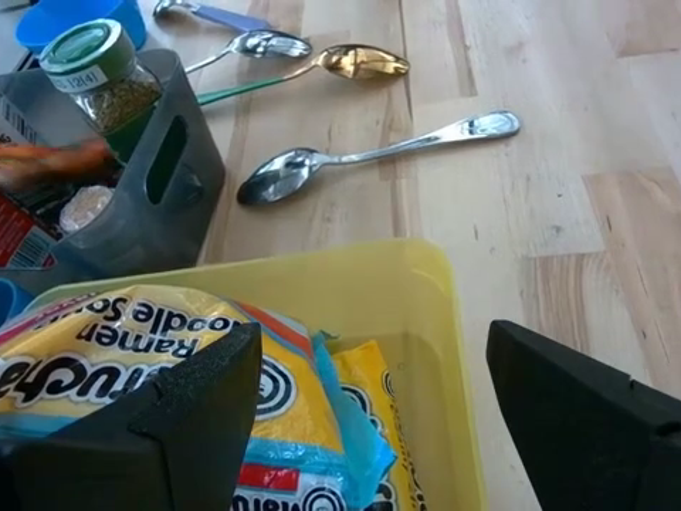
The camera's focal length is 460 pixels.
[request] Between the point at (x=230, y=31) and the point at (x=420, y=259), how far is it?
A. 0.349 m
B. 0.617 m
[reply] A. 0.349 m
[request] Find which of the point at (x=169, y=376) and the point at (x=515, y=46) lies farther from the camera.
A. the point at (x=515, y=46)
B. the point at (x=169, y=376)
[reply] A. the point at (x=515, y=46)
[request] Where along the depth axis is the point at (x=680, y=464), counting from the camera?
A. 0.055 m
B. 0.026 m
C. 0.013 m
[reply] A. 0.055 m
[request] Does the point at (x=420, y=259) appear deeper in the image than the point at (x=230, y=31)?
A. No
B. Yes
[reply] A. No
[request] Guess how far the point at (x=78, y=54) is from the lens.
A. 0.137 m
B. 0.360 m
C. 0.222 m
[reply] C. 0.222 m
[request] How far back from the lens is the point at (x=325, y=230)?
A. 0.270 m
B. 0.411 m
C. 0.951 m
D. 0.625 m
[reply] A. 0.270 m
[request] how far apart the point at (x=325, y=230) and the point at (x=169, y=376)
A. 0.545 m
B. 0.329 m
C. 0.199 m
[reply] C. 0.199 m
